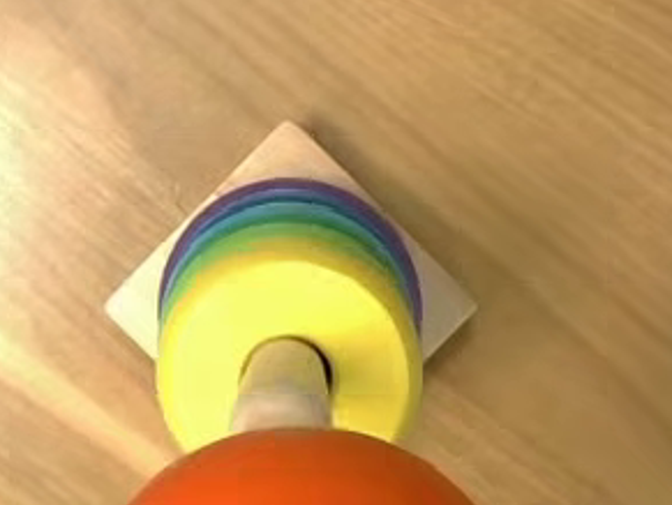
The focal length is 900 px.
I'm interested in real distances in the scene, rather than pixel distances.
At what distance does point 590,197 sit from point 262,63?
117mm

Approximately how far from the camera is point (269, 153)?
27.7cm

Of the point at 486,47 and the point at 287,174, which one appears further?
the point at 486,47

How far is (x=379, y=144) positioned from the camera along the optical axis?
298mm

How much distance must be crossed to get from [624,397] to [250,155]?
149mm

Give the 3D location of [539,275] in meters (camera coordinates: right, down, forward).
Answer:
(0.067, 0.008, 0.302)

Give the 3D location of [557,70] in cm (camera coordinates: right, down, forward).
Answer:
(7.3, -6.0, 29.8)

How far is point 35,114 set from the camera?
0.29 metres

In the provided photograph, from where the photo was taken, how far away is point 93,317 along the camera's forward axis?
0.975 ft

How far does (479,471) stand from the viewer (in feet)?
1.00

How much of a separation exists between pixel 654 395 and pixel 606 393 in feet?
0.05

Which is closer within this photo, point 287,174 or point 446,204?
point 287,174

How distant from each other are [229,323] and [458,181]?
0.14 m

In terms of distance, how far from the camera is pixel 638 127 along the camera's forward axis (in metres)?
0.30

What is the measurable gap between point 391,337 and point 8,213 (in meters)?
0.17

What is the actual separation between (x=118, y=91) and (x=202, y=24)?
35mm

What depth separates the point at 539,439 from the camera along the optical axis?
0.998 feet

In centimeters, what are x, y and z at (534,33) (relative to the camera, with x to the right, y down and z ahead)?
(6.5, -7.2, 29.8)

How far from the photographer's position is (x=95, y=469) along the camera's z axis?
29.9cm

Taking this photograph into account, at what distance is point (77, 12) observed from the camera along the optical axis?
0.960 feet
